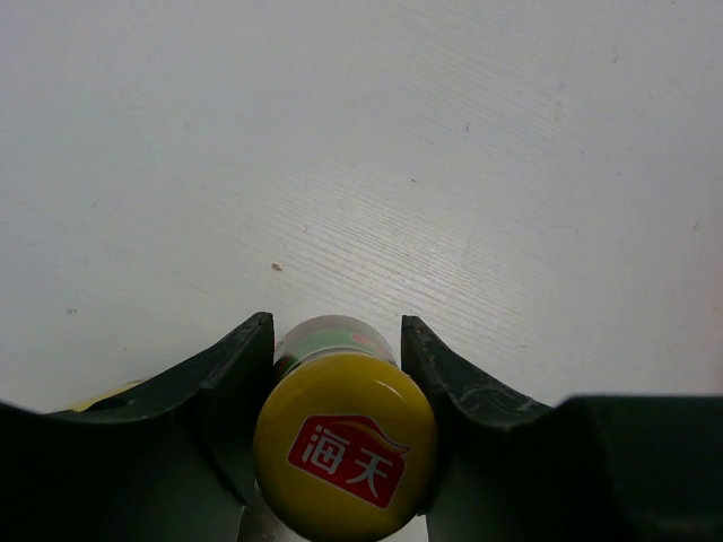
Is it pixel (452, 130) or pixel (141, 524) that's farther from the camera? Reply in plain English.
For pixel (452, 130) versus pixel (141, 524), the deeper object is pixel (452, 130).

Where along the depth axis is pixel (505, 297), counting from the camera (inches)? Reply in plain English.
The camera sees pixel (505, 297) at a depth of 10.8 inches.

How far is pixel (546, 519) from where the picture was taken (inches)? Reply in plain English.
From the lens, pixel (546, 519) is about 1.7 inches away.

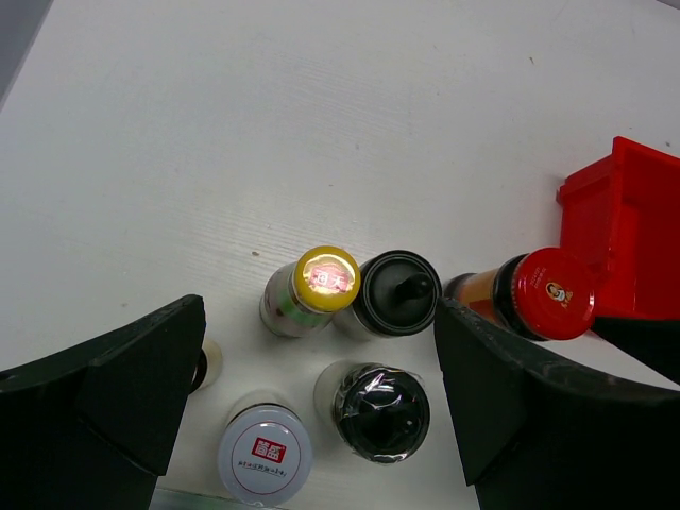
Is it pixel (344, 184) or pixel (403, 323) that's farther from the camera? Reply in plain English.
For pixel (344, 184) versus pixel (403, 323), the deeper object is pixel (344, 184).

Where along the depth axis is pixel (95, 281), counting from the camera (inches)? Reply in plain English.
The camera sees pixel (95, 281) at a depth of 13.8 inches.

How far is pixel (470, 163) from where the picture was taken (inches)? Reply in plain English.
From the lens, pixel (470, 163) is about 17.7 inches away.

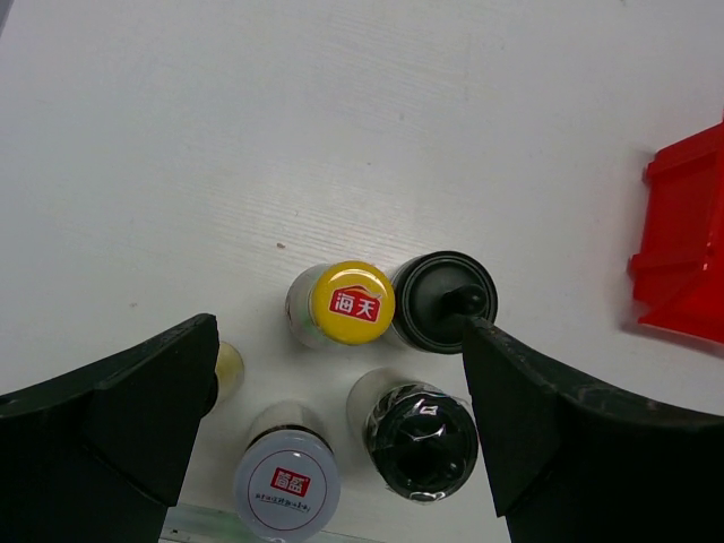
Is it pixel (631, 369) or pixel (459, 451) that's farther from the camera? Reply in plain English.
For pixel (631, 369) versus pixel (459, 451), the deeper object is pixel (631, 369).

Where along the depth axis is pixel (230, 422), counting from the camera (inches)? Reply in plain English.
The camera sees pixel (230, 422) at a depth of 13.2 inches.

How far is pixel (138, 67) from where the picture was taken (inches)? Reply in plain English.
From the lens, pixel (138, 67) is about 13.8 inches away.

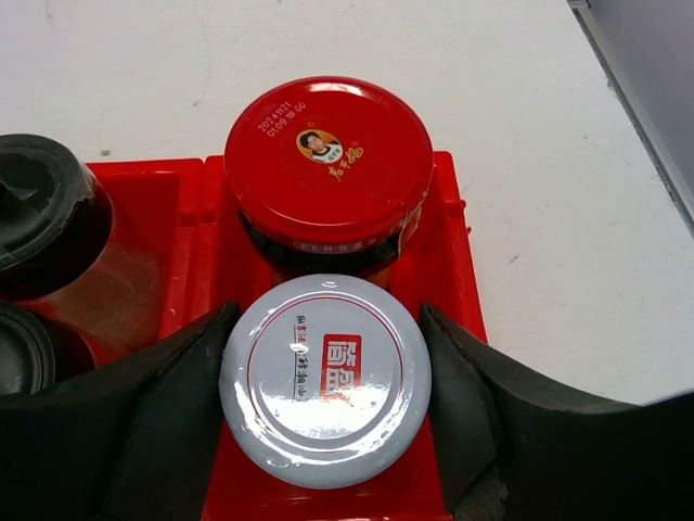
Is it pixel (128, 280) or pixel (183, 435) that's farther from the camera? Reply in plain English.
For pixel (128, 280) versus pixel (183, 435), the deeper object is pixel (128, 280).

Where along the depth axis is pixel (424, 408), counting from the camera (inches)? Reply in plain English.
The camera sees pixel (424, 408) at a depth of 4.4 inches.

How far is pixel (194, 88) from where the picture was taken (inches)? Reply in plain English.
From the lens, pixel (194, 88) is about 12.8 inches away.

